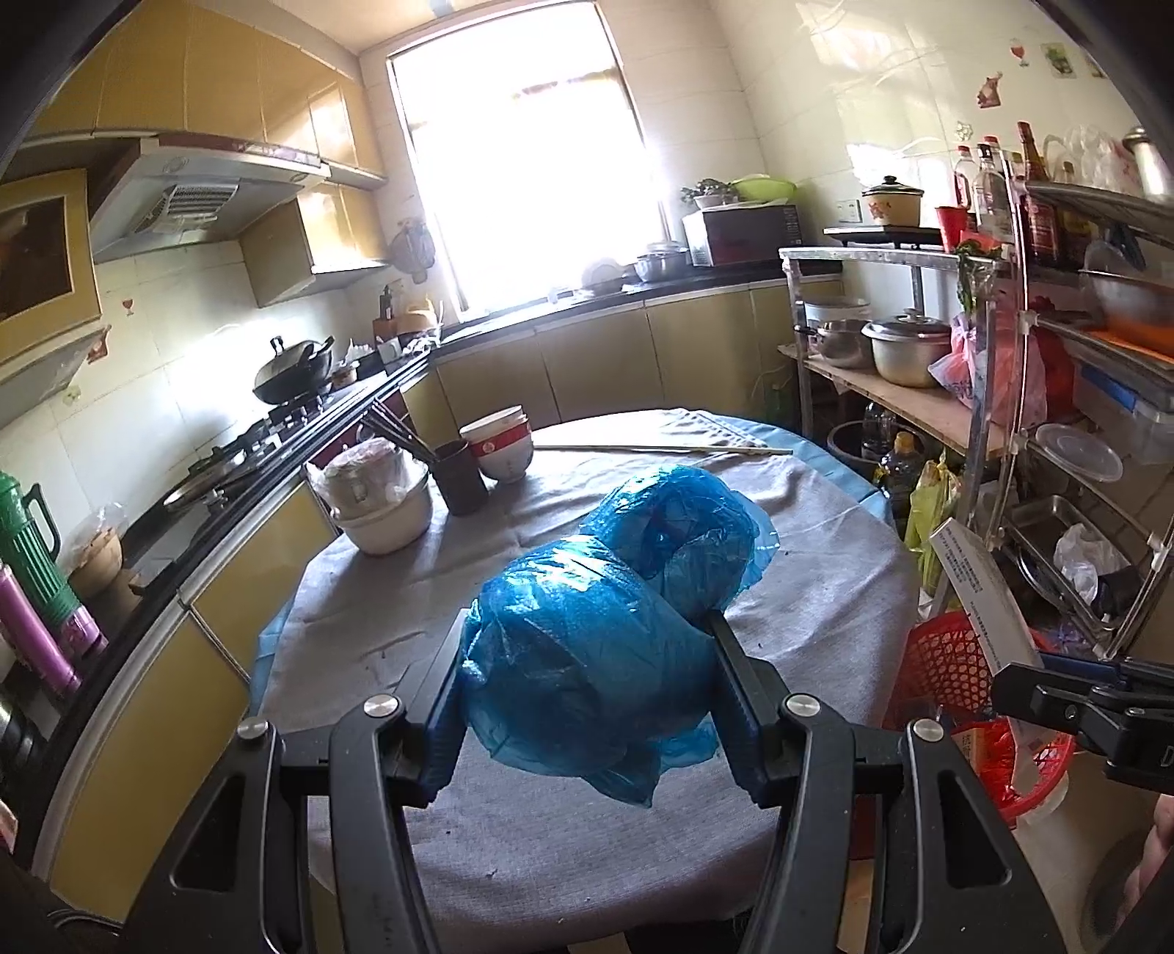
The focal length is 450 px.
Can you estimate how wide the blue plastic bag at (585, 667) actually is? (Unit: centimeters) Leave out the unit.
5.5
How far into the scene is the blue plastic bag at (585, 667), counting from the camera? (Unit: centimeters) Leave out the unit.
8.3
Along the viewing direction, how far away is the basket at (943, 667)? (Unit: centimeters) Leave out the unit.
36.9
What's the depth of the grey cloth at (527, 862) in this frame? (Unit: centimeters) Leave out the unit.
24.1
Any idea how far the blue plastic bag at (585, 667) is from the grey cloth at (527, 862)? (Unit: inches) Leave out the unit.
10.8
